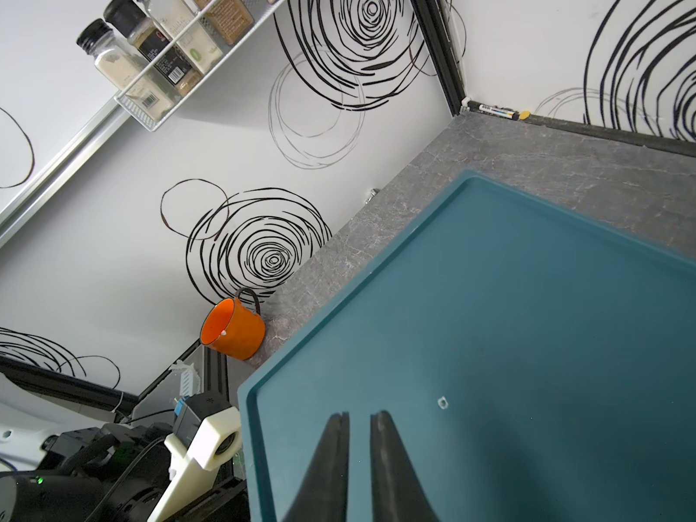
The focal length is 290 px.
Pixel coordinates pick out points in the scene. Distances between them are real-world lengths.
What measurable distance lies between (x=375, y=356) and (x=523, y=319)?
71 mm

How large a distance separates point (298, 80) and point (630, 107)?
1.686 ft

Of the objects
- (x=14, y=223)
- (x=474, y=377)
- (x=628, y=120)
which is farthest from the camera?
(x=14, y=223)

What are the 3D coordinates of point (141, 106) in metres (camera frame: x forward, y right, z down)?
(0.407, -0.280, -0.196)

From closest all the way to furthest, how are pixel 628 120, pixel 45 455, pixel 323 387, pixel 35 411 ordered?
pixel 323 387
pixel 45 455
pixel 35 411
pixel 628 120

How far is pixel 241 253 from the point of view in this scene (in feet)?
2.156

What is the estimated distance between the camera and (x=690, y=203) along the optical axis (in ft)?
0.959

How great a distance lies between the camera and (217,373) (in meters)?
0.603

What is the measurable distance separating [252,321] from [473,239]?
0.495m

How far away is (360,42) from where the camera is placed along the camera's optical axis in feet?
1.788

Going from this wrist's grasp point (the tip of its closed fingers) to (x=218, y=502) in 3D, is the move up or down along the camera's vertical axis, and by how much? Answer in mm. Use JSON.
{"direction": "down", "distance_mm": 134}

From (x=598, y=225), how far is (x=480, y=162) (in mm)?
429

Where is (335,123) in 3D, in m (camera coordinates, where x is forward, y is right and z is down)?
(0.598, -0.024, -0.263)

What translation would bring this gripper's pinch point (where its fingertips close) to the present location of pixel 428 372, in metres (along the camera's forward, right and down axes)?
(0.036, 0.032, -0.003)

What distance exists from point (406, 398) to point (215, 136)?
1.813 ft

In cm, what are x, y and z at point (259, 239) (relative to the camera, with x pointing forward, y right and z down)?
(65.5, -19.5, -4.4)

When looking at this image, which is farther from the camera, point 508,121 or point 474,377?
point 508,121

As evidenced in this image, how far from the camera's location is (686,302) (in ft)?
0.310

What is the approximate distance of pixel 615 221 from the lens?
32.5 cm

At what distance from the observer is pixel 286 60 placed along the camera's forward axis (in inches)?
20.42

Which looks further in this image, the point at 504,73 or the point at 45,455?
the point at 504,73

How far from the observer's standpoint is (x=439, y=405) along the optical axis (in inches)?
4.76

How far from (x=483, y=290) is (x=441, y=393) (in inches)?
1.93

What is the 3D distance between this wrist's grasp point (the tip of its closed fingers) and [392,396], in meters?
0.043

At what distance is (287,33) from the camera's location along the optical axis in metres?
0.501

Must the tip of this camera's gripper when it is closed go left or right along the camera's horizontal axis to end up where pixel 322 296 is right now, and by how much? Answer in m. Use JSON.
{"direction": "left", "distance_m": 0.051}

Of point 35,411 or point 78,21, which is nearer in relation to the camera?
point 35,411
